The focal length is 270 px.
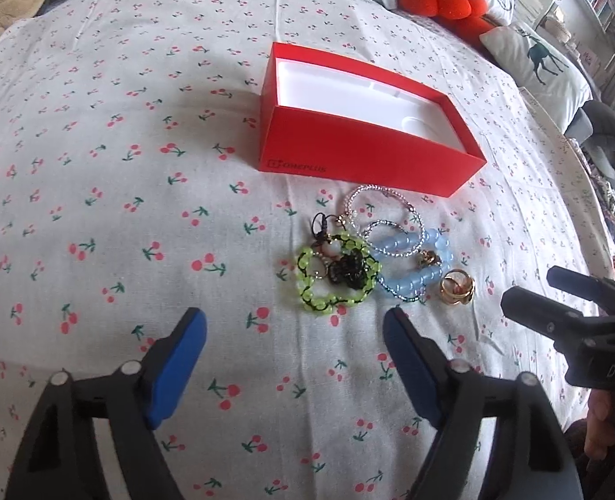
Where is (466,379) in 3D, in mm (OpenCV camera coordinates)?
(47, 38, 64)

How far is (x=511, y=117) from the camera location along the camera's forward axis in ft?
1.31

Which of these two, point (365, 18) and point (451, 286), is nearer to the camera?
point (451, 286)

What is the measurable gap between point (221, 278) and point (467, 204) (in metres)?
0.23

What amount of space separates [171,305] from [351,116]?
0.17 m

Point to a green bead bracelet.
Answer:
(335, 278)

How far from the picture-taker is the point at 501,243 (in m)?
0.23

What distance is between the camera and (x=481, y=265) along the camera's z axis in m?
0.21

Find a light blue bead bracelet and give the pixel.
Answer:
(423, 269)

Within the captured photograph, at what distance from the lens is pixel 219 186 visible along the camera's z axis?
0.16 meters

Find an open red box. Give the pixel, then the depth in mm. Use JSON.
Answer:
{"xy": [361, 158], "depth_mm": 175}

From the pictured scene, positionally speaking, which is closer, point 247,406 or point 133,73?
point 247,406

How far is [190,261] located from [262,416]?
90mm

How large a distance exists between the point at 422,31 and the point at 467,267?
0.51m

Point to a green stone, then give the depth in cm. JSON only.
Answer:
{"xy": [375, 267], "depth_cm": 16.0}

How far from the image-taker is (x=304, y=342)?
0.14 meters

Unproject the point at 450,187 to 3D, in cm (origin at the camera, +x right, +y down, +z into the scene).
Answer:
(12.8, -5.4, 21.5)

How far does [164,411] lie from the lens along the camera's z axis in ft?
0.20

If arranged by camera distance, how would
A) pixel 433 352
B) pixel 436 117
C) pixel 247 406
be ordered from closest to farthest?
pixel 433 352 < pixel 247 406 < pixel 436 117

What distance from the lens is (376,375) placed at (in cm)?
14.2

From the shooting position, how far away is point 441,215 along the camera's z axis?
0.702ft
